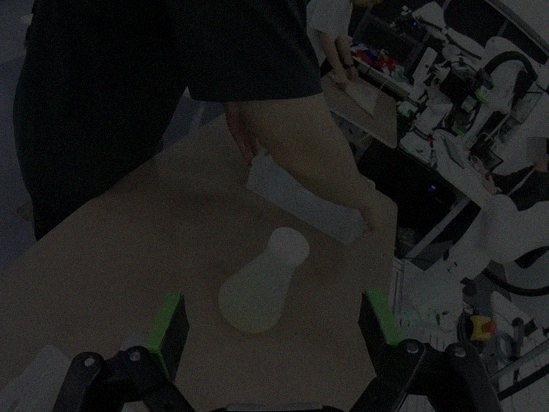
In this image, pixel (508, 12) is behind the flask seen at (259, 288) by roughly 2527 mm.
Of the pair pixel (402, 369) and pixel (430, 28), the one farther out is pixel (430, 28).
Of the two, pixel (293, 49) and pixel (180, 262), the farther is pixel (180, 262).
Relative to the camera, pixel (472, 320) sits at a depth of 825 mm.
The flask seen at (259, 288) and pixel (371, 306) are 296 mm apart.
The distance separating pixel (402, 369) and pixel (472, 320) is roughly 997 mm.
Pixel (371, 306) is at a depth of 125 mm.
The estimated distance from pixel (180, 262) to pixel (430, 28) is 1848 mm.
